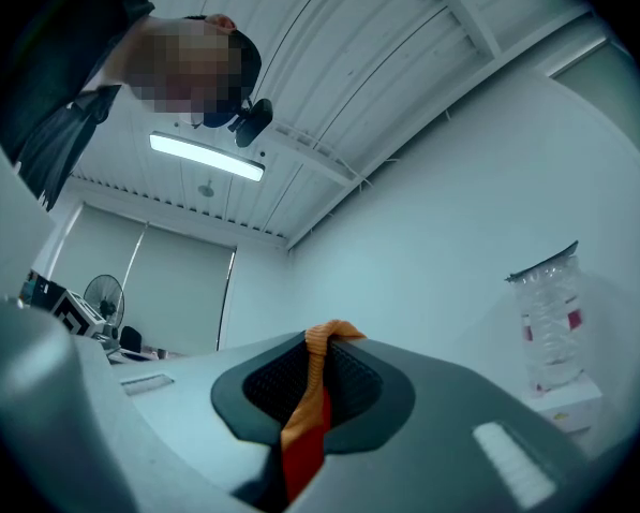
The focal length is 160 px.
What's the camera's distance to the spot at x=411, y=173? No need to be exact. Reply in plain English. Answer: It's about 1.2 m away.
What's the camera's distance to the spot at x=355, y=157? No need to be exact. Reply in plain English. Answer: It's about 1.5 m away.
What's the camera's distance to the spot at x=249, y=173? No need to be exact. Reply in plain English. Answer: It's about 1.3 m away.
